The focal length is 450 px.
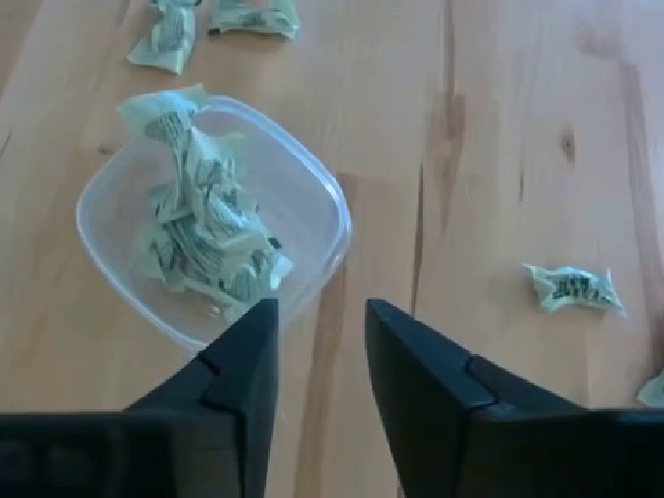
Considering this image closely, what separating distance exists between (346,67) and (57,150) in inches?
6.32

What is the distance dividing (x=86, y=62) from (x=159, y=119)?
0.12 m

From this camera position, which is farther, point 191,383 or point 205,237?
point 205,237

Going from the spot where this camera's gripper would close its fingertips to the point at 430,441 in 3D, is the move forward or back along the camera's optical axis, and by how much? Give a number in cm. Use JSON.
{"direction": "back", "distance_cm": 3.8}

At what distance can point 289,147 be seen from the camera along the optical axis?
0.571 ft

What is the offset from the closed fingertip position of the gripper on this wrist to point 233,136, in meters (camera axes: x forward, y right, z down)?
(0.069, -0.040, -0.064)

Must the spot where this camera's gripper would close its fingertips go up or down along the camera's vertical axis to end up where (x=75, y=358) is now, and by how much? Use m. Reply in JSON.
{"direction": "down", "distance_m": 0.029}

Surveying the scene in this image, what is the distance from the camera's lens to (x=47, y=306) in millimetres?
189

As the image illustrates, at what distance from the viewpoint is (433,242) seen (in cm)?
23.3

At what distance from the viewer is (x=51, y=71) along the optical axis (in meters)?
0.22

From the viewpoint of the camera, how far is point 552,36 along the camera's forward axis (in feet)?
0.96

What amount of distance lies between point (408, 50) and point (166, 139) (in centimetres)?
17.1

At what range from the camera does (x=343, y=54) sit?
260 mm

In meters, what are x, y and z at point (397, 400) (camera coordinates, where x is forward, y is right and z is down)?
(0.085, 0.012, 0.028)

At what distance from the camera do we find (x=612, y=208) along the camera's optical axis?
0.26 meters

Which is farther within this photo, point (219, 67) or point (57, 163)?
point (219, 67)

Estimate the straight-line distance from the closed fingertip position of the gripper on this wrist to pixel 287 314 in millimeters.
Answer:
101

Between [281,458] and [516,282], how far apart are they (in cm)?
14.1

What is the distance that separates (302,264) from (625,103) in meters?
0.22

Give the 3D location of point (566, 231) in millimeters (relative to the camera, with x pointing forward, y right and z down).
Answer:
(248, 122, -9)

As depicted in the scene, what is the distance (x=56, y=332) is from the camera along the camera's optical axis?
7.33 inches

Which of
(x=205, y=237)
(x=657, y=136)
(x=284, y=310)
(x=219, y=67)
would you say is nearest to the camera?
(x=205, y=237)

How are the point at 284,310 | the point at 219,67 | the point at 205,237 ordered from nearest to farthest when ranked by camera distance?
the point at 205,237, the point at 284,310, the point at 219,67

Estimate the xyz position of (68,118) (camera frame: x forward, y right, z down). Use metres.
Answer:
(0.218, -0.135, -0.067)

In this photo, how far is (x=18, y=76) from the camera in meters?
0.22

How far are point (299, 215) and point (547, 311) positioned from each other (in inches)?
5.13
